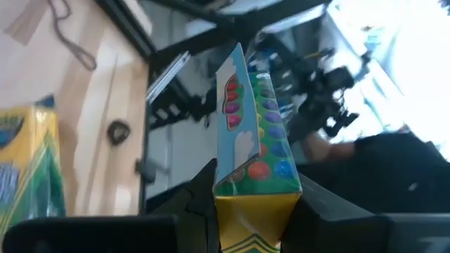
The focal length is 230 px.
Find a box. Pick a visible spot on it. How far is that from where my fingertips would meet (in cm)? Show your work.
Where the fingertips would meet: at (247, 168), depth ≈ 11.0 cm
Box: at (258, 192), depth ≈ 7.0 cm
Forward = object depth − fingertip depth = 7.0 − 11.0 = -4.0 cm
Right of the fingertips ≈ 0.0 cm
Down from the fingertips ≈ 0.1 cm
Total distance = √(forward² + right² + down²) = √((-4.0)² + 0.0² + 0.1²) = 4.0 cm
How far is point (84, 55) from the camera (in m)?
0.356
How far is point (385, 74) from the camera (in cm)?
264.8
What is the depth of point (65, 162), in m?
0.270
